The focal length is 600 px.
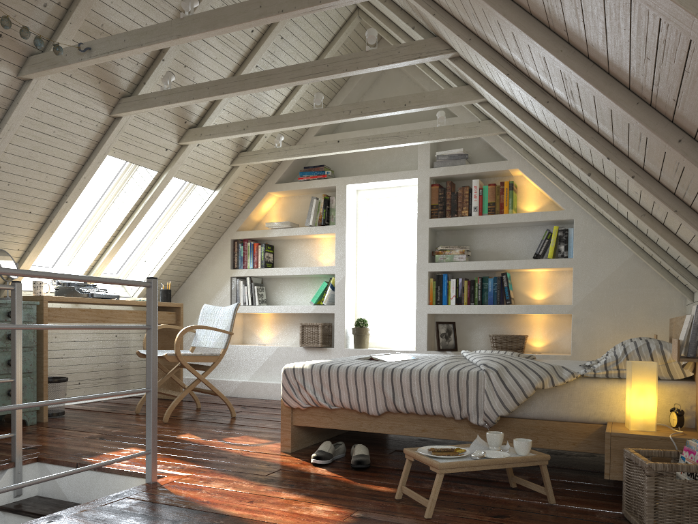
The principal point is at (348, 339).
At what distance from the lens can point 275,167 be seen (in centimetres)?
509

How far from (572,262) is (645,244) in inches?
45.9

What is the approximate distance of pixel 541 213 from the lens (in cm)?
422

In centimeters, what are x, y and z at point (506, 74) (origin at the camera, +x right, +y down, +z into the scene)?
(54, -92, 207)

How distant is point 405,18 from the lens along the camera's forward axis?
285 cm

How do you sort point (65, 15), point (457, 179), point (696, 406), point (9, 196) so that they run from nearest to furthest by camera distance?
point (696, 406) < point (65, 15) < point (9, 196) < point (457, 179)

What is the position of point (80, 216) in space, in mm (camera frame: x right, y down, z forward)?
(-1983, -909, 4421)

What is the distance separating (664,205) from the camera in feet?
6.15

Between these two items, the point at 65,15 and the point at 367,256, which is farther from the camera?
the point at 367,256

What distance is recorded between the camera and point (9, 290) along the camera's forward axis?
13.5 ft

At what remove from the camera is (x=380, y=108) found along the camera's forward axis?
11.5 ft

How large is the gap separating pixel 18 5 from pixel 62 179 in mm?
1118

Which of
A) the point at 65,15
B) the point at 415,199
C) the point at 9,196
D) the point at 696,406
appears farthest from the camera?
the point at 415,199

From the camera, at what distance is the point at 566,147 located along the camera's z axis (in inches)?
101

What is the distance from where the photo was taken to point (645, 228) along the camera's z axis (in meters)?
2.82

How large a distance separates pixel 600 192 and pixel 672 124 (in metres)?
1.71

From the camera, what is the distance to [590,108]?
1.76m

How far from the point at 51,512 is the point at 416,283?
3210 mm

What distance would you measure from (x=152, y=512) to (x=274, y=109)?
3.39 meters

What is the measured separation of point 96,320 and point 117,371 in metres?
0.95

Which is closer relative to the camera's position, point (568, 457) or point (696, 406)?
point (696, 406)

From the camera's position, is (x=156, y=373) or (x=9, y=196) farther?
(x=9, y=196)

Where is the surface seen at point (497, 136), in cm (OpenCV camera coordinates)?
(97, -133, 392)
